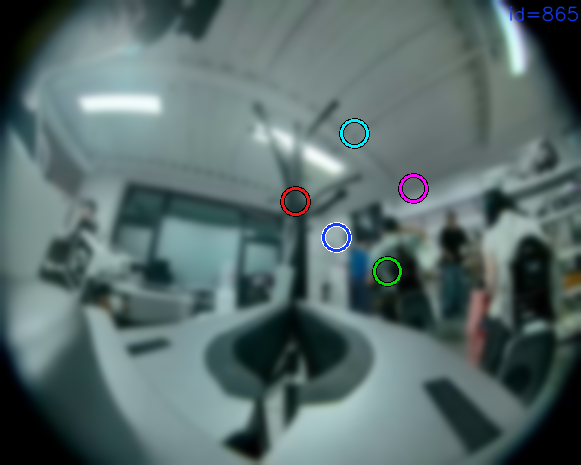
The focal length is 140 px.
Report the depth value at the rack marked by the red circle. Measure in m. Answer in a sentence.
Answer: From where the picture was taken, the rack marked by the red circle is about 0.32 m away.
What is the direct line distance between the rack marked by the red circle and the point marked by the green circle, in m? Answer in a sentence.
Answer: distance from the rack marked by the red circle to the point marked by the green circle is roughly 1.11 m
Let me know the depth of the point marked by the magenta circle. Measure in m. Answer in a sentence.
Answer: The distance between the lens and the point marked by the magenta circle is 2.03 m.
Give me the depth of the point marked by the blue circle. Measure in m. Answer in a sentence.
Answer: Seen from the camera, the point marked by the blue circle lies at a depth of 3.85 m.
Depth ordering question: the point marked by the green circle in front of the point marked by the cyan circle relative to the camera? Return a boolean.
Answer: True
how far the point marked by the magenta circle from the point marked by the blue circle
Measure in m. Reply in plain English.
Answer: Straight-line distance, the point marked by the magenta circle to the point marked by the blue circle: 2.30 m.
